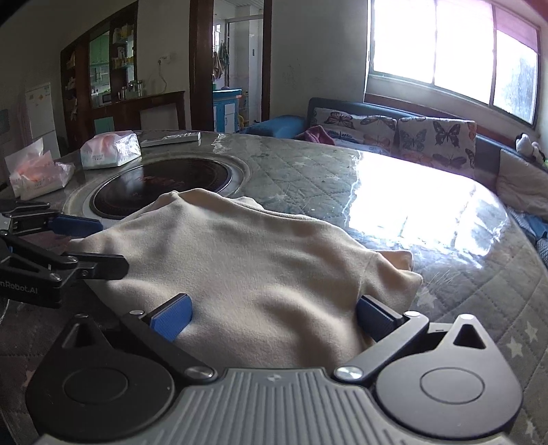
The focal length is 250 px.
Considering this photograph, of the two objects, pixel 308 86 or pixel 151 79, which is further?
pixel 151 79

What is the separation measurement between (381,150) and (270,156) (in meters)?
1.325

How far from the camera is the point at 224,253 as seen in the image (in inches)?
7.41

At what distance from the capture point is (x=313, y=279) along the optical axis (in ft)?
0.548

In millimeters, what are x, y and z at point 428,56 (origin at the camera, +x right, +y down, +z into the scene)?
(1511, -1770, 1675)

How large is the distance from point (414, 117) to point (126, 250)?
182.4 cm

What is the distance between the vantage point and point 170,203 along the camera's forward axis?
0.251m

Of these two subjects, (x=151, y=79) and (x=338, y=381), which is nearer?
(x=338, y=381)

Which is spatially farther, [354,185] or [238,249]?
[354,185]

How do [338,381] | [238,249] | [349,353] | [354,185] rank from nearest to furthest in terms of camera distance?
[338,381] → [349,353] → [238,249] → [354,185]

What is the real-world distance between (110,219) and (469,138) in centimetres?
194.8

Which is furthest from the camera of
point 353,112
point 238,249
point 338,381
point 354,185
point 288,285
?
point 353,112

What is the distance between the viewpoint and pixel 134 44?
6.160 ft

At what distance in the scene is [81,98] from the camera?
2650 mm

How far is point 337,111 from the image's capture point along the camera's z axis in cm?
160.0

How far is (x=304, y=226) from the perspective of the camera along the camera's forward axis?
21.1cm

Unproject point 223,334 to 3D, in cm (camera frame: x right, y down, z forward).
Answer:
(-2.8, 5.3, 13.0)

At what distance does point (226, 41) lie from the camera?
2995mm

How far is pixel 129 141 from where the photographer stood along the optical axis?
1.444ft

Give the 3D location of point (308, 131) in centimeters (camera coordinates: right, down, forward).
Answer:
(21.6, -66.0, 149.5)

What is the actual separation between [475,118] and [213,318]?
2.804 metres

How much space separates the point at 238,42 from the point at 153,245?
437.0cm

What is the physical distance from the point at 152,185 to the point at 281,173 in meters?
0.204
